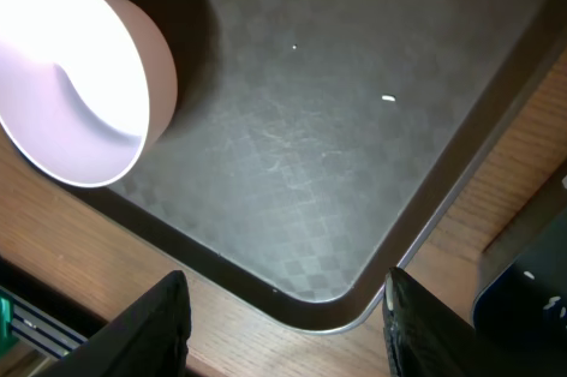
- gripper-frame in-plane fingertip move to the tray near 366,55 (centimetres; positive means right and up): 4.4, 3.7
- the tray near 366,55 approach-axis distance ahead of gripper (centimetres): 13.2
